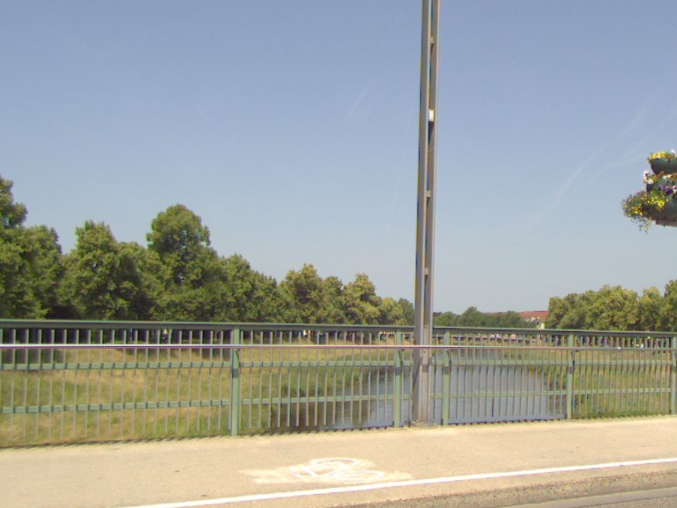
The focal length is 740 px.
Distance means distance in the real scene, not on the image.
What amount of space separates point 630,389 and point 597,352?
875mm

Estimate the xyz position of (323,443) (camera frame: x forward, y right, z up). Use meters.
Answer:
(8.10, -0.16, -2.01)

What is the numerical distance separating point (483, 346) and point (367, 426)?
2053 millimetres

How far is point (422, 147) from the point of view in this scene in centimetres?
1001

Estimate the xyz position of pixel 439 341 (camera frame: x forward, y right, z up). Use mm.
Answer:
(9624, 1362, -1110)

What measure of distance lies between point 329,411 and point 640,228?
5.87 m

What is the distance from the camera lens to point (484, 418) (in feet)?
32.9

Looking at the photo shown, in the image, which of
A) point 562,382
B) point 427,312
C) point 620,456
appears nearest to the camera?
point 620,456

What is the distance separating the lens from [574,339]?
10648 millimetres

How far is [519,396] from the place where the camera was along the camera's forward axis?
1018 cm

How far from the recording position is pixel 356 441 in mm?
8188

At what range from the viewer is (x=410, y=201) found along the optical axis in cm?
984

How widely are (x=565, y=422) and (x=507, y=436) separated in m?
1.64

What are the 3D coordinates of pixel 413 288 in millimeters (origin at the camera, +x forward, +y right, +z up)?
(9738, 1009, -433)

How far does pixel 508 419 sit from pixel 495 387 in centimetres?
48

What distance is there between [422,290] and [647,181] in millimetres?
4370

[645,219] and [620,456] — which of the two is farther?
[645,219]

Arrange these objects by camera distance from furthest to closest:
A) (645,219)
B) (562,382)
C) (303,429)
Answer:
1. (645,219)
2. (562,382)
3. (303,429)

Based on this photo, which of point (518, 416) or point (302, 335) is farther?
point (518, 416)

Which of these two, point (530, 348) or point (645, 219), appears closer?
point (530, 348)

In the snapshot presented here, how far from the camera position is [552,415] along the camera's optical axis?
1039 centimetres

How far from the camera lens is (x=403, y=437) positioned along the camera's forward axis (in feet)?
27.6

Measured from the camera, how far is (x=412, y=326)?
973 centimetres
